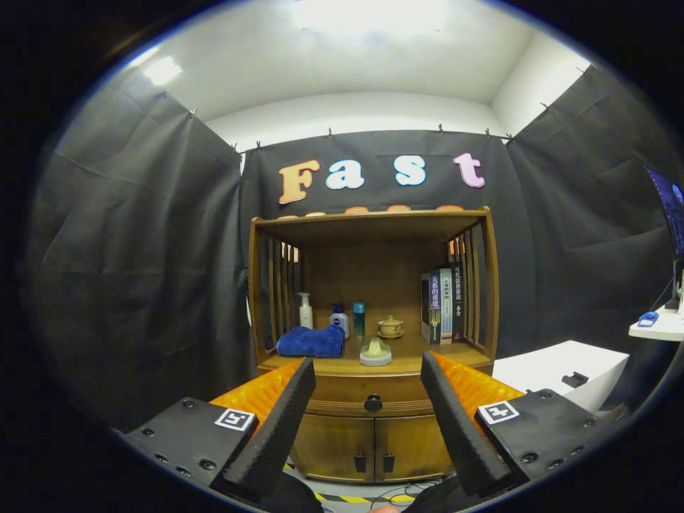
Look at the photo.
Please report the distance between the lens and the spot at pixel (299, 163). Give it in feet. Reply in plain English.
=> Seen from the camera, the spot at pixel (299, 163) lies at a depth of 5.0 feet.
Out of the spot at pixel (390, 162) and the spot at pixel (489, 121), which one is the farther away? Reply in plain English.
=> Looking at the spot at pixel (390, 162) and the spot at pixel (489, 121), the one further back is the spot at pixel (489, 121).
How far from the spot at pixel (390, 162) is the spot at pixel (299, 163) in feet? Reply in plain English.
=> Straight-line distance, the spot at pixel (299, 163) to the spot at pixel (390, 162): 2.1 feet.
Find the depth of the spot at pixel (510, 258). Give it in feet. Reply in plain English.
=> From where the picture was taken, the spot at pixel (510, 258) is about 3.7 feet away.
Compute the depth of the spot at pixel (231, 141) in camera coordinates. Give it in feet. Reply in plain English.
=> The distance between the lens and the spot at pixel (231, 141) is 7.4 feet.
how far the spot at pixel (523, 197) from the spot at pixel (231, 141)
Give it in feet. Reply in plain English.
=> The distance separating the spot at pixel (523, 197) and the spot at pixel (231, 141) is roughly 9.8 feet.
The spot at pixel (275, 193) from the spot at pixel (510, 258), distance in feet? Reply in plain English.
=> Straight-line distance, the spot at pixel (275, 193) to the spot at pixel (510, 258): 5.1 feet.
